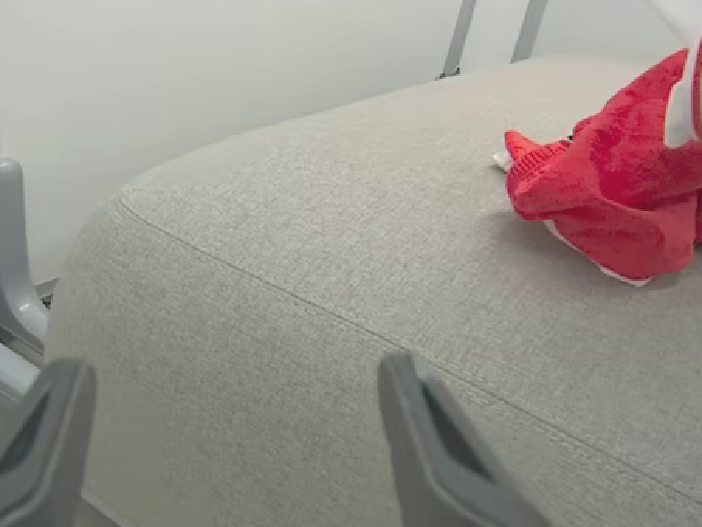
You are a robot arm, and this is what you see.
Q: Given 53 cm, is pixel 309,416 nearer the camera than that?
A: Yes.
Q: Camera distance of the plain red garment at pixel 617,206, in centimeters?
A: Approx. 41.0 cm.
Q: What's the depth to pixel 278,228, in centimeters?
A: Approx. 45.0 cm.
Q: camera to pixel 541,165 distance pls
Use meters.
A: Approx. 0.439 m.
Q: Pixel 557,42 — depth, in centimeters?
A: Approx. 152.0 cm.
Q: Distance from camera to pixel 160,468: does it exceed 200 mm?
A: Yes.
